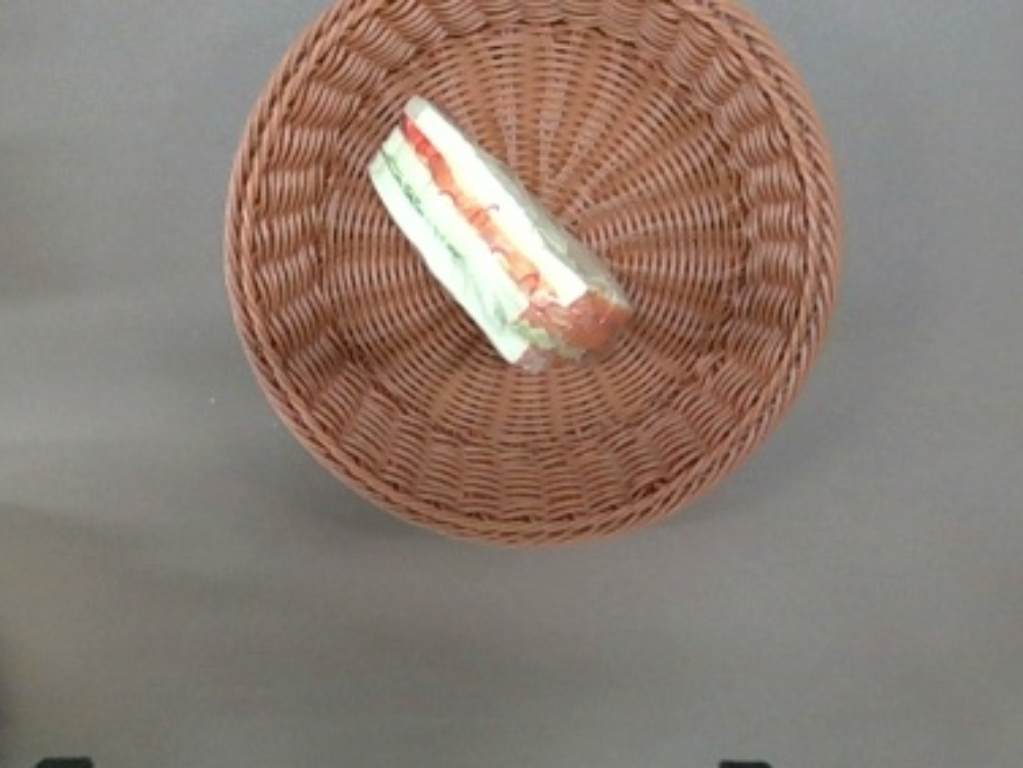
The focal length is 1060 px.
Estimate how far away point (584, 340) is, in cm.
46.4
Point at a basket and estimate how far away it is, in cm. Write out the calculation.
Pixel: (590, 61)
Edges: (316, 454), (749, 20)
Size in the image = √((749 − 316)² + (454 − 20)²) = 613 px
True size ≈ 29.1 cm
Distance from the camera = focal length × true size ÷ size in the image = 1060 × 29.1 ÷ 613 = 50.3 cm
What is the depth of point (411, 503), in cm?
54.6
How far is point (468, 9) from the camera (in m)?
0.495
